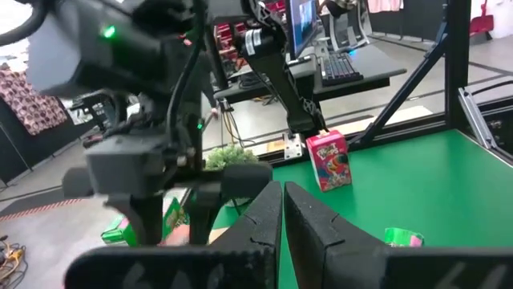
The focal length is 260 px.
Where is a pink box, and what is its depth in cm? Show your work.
Location: (326, 145)
Endpoints: (312, 165), (347, 156)
Apparent span = √((347 − 312)² + (165 − 156)²) = 36 px
Actual span ≈ 7.7 cm
Depth = focal length × actual span / apparent span = 260 × 7.7 / 36 = 55.6 cm
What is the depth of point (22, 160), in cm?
433.6
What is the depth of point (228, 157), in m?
0.588
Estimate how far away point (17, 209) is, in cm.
315.0
